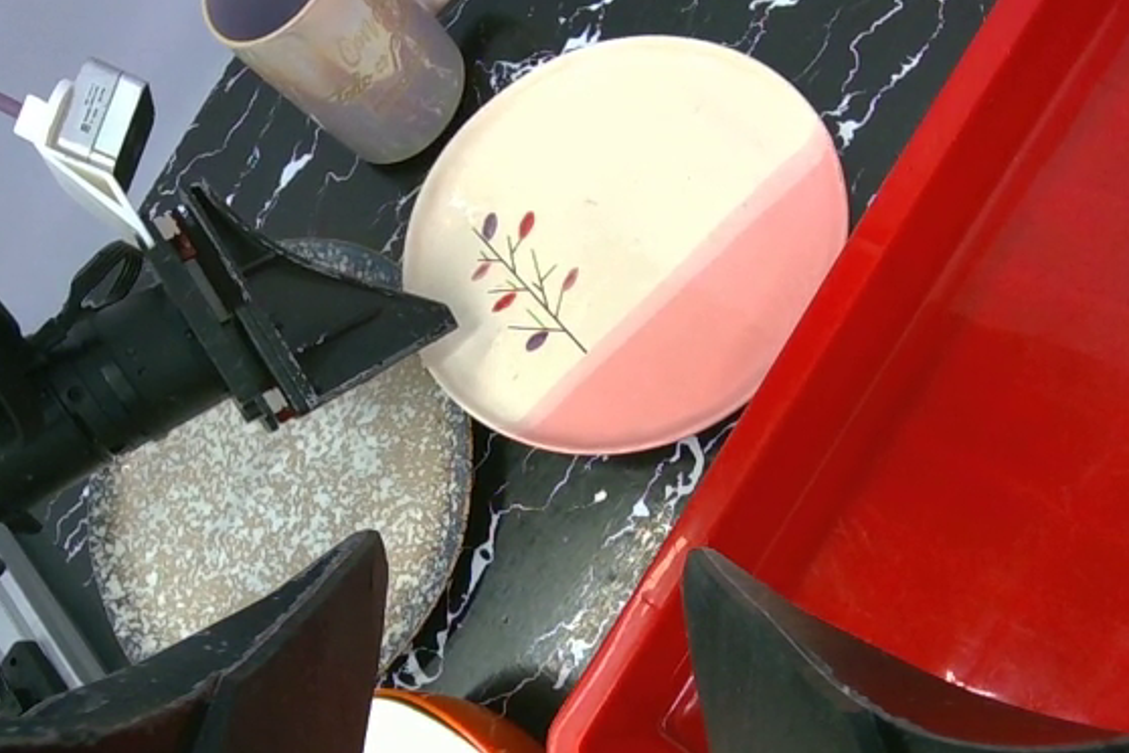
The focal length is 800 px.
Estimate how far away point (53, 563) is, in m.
0.532
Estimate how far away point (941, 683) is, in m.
0.084
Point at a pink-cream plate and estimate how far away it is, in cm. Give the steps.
Position in the image: (628, 231)
Endpoints: (503, 432), (731, 51)
Span in pixels = √((731 - 503)² + (432 - 51)²) = 444 px
Actual span ≈ 20.8 cm
Depth = focal length × actual span / span in pixels = 800 × 20.8 / 444 = 37.5 cm
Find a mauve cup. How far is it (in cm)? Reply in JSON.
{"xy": [353, 43], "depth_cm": 37.2}
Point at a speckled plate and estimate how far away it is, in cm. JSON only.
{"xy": [205, 519], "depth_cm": 46.7}
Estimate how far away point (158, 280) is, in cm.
30.7
